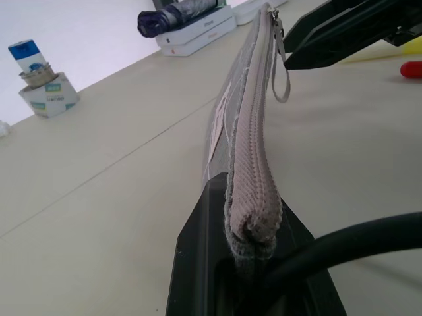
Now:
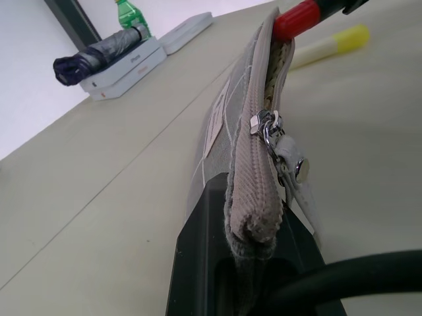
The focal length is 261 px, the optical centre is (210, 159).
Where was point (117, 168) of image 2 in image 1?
[182, 114]
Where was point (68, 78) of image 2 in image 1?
[148, 30]
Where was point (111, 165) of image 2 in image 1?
[177, 111]
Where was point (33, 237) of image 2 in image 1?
[111, 151]
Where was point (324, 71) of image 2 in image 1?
[381, 67]
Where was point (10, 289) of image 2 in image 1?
[96, 180]
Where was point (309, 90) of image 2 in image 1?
[362, 81]
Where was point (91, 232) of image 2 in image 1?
[159, 155]
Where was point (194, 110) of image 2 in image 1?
hidden
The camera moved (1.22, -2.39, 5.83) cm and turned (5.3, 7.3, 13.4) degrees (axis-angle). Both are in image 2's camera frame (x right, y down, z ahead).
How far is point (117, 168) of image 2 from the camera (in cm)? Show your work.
In image 1: (182, 114)
Lens distortion: small
Corrected for the turn = (182, 114) rotated by (-5.3, -7.3, -13.4) degrees = (141, 149)
Disparity in x = 141 - 117 = 24 px
Pixels from centre = 141 - 210 = -69 px
Depth = (focal length * move right - pixels from centre * move ahead) / disparity = (261 * 1.22 - (-69) * 5.83) / 24 = (318.42 - (-402.27)) / 24 = 720.69 / 24 = 30.0 cm
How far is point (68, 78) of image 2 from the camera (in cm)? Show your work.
In image 1: (148, 30)
Lens distortion: small
Corrected for the turn = (148, 30) rotated by (-5.3, -7.3, -13.4) degrees = (89, 75)
Disparity in x = 89 - 68 = 21 px
Pixels from centre = 89 - 210 = -121 px
Depth = (focal length * move right - pixels from centre * move ahead) / disparity = (261 * 1.22 - (-121) * 5.83) / 21 = (318.42 - (-705.43)) / 21 = 1023.85 / 21 = 48.8 cm
